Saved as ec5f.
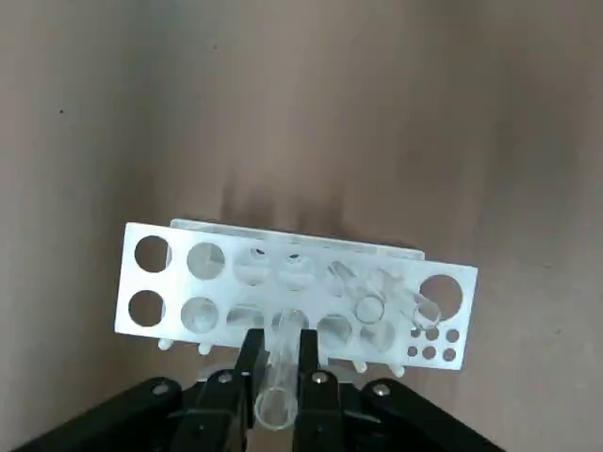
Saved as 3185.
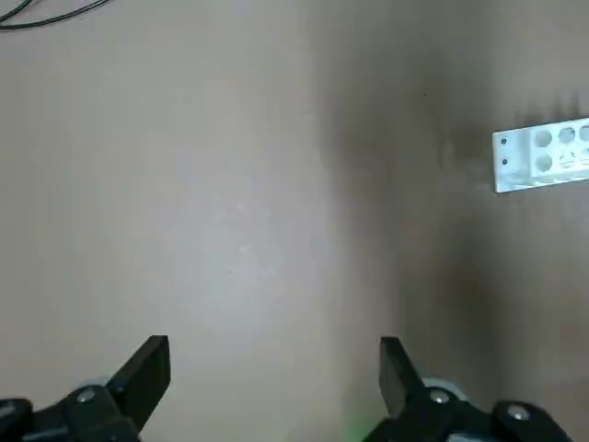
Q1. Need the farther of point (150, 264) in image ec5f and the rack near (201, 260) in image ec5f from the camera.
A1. point (150, 264) in image ec5f

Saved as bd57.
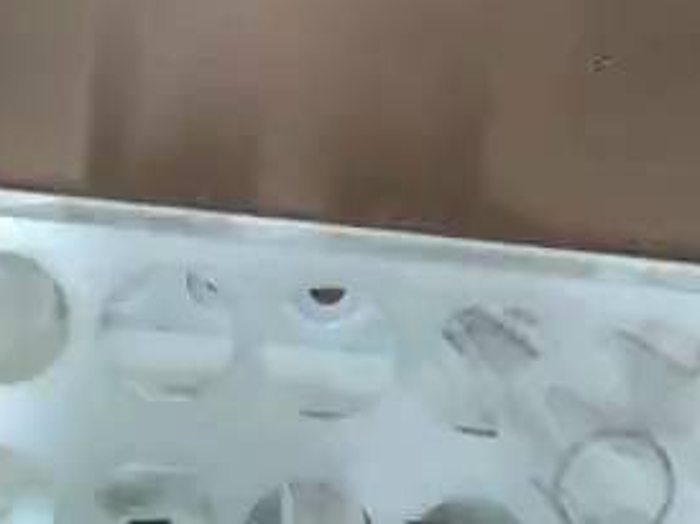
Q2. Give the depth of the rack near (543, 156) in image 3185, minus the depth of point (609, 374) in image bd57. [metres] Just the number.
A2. 0.327

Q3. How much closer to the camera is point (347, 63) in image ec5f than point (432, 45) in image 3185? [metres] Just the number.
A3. 0.242

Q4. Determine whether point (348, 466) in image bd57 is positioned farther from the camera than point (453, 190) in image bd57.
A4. no

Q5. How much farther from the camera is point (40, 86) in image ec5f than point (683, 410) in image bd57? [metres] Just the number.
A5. 0.131

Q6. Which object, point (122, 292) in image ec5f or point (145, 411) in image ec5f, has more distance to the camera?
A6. point (122, 292) in image ec5f

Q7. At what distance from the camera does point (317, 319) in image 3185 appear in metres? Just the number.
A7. 0.646

